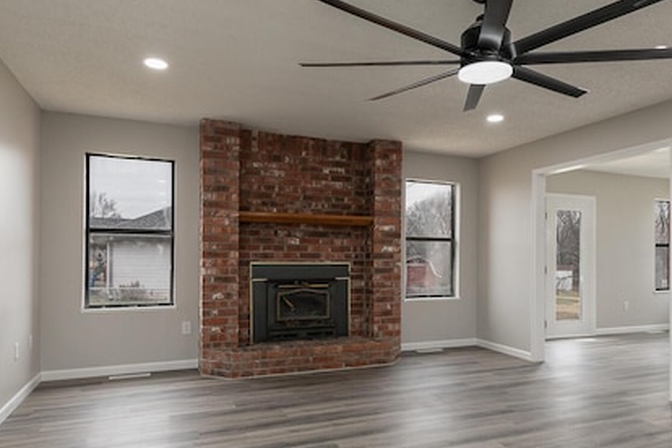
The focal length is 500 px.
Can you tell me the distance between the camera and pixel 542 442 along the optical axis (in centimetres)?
292

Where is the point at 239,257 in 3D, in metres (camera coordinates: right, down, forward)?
(-0.98, 0.35, 5.23)

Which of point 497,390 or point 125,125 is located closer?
point 497,390

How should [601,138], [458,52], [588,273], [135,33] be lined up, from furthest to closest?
[588,273] > [601,138] > [135,33] > [458,52]

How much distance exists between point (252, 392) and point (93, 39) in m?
2.79

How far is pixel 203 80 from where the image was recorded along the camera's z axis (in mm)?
3848

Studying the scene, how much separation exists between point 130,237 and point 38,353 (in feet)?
4.22

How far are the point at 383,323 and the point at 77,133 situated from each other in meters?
3.54

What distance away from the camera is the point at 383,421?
3355 mm

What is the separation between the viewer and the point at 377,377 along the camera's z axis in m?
4.64

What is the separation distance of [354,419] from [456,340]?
315 cm

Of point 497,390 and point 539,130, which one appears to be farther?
point 539,130

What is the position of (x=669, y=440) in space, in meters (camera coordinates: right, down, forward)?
(2.07, 1.35, 2.91)

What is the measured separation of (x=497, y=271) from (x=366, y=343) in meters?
1.96

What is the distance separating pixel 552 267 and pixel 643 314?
198 cm

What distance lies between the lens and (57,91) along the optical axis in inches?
165

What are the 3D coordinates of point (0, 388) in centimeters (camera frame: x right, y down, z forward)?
(-225, 112, 347)

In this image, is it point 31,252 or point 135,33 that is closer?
point 135,33

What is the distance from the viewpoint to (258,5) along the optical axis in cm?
271

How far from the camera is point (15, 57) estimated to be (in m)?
3.51

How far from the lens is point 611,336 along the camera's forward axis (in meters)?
7.00

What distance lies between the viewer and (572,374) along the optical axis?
15.6ft

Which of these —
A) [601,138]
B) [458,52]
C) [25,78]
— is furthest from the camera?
[601,138]
